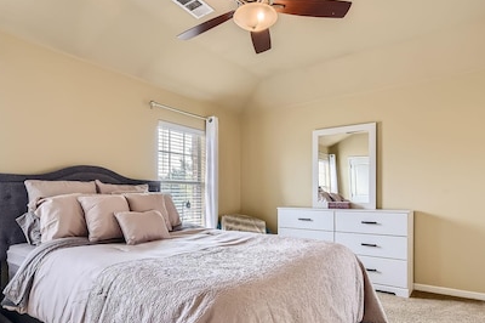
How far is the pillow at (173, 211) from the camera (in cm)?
309.8
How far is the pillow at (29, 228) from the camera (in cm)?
250.0
